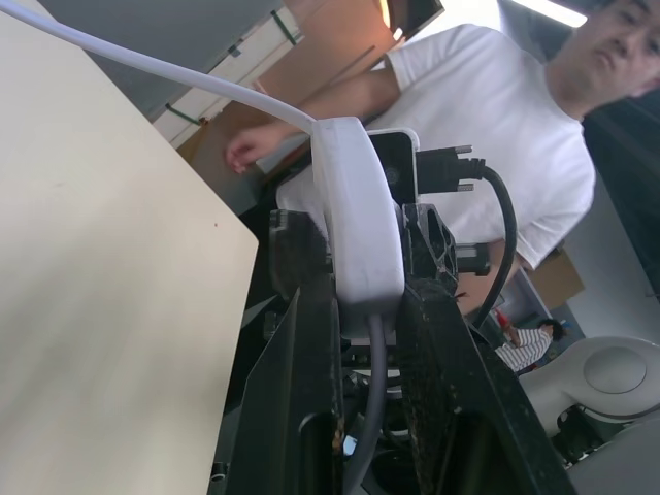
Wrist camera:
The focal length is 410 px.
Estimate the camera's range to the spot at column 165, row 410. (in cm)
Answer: The spot at column 165, row 410 sits about 31.7cm away.
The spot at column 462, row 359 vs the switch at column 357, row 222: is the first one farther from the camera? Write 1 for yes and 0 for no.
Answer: 0
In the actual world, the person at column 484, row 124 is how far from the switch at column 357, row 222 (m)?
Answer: 0.782m or so.
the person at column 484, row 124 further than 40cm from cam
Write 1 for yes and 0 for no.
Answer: 1
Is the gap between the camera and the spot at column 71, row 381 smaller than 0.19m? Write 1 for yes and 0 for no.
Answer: 0
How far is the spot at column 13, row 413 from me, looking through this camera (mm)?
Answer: Looks like 223mm.
